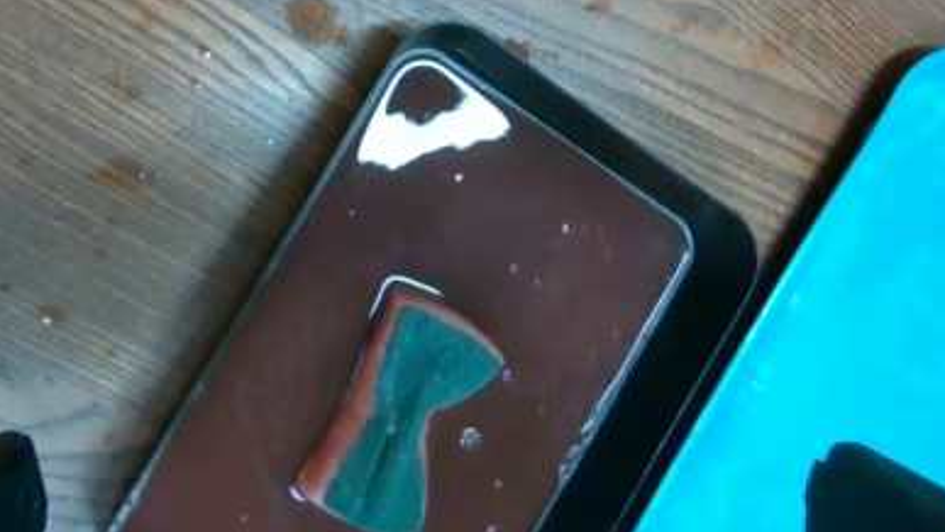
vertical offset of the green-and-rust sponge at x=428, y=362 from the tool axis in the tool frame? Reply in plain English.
The TCP, moving up or down in the gripper frame to center on the green-and-rust sponge at x=428, y=362, needs to go 0.129 m down.

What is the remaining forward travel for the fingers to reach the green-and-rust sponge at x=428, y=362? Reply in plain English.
Measured along the approach axis, the fingertips are short of the green-and-rust sponge at x=428, y=362 by 0.188 m.

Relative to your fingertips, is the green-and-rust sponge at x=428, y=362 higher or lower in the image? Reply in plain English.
The green-and-rust sponge at x=428, y=362 is higher in the image.

